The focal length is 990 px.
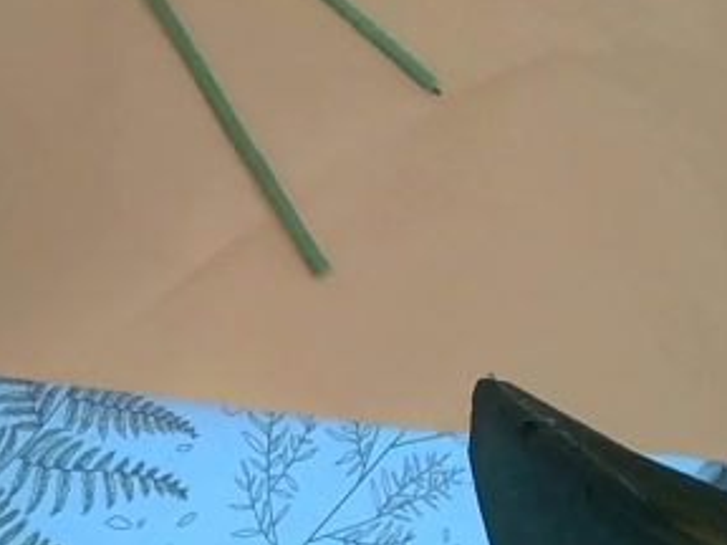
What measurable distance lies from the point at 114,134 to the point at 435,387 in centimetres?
14.2

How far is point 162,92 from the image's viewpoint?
0.338 m

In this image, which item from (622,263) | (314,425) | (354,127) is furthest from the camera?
(622,263)

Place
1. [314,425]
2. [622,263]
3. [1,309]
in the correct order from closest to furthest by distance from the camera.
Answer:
[1,309]
[314,425]
[622,263]

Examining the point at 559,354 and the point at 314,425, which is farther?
the point at 559,354

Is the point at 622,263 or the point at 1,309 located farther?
the point at 622,263

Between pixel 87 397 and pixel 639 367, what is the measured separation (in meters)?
0.203

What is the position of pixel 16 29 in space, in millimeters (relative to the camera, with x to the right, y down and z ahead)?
(-118, -84, 323)

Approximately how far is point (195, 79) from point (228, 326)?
0.088 meters

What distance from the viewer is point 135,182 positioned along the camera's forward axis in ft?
1.081

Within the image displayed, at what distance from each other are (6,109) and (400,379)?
164 mm

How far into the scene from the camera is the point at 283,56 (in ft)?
1.172

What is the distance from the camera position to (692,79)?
418 mm

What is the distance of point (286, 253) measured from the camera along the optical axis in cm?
34.5

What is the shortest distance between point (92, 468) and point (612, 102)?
9.49 inches

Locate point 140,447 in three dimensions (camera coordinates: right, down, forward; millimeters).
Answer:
(-73, 57, 316)

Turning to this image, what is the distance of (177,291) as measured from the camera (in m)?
0.328

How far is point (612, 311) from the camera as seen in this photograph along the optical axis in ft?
1.267

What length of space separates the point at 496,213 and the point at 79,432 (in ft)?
0.559

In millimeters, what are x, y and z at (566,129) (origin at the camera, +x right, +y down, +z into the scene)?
(75, -54, 394)

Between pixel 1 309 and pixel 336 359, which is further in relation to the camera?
pixel 336 359

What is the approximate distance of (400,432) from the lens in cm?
34.9

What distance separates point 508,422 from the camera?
0.135m
